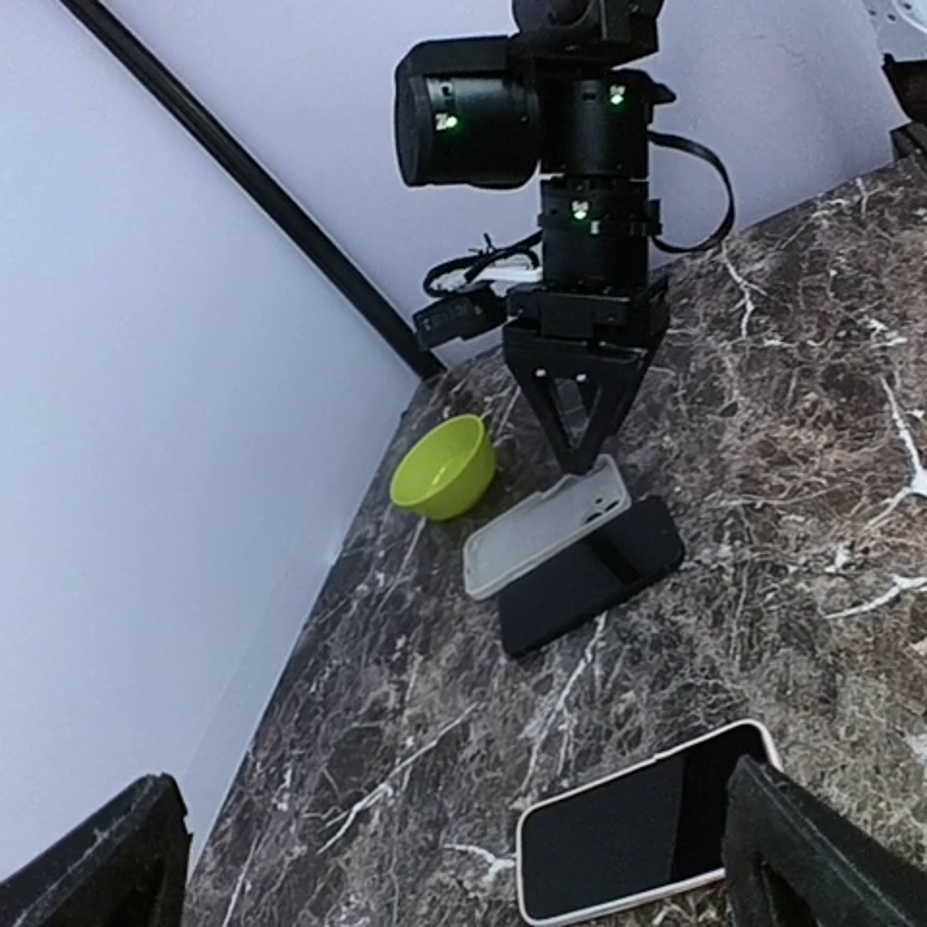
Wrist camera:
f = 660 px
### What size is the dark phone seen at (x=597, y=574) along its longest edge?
14.5 centimetres.

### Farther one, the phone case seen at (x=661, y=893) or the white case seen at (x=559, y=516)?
The white case.

